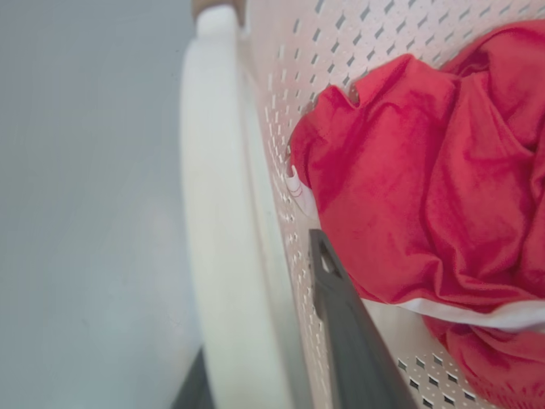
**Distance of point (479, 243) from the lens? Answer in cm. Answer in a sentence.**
Along the camera's viewing axis, point (479, 243) is 15.5 centimetres out.

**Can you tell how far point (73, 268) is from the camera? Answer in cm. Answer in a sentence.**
The camera is separated from point (73, 268) by 21.8 centimetres.

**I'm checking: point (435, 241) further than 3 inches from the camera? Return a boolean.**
True

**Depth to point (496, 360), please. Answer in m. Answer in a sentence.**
From the viewpoint of this photo, point (496, 360) is 0.129 metres away.

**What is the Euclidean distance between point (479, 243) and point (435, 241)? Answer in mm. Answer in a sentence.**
The segment joining point (479, 243) and point (435, 241) has a length of 25 millimetres.

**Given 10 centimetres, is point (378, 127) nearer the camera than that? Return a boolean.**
False

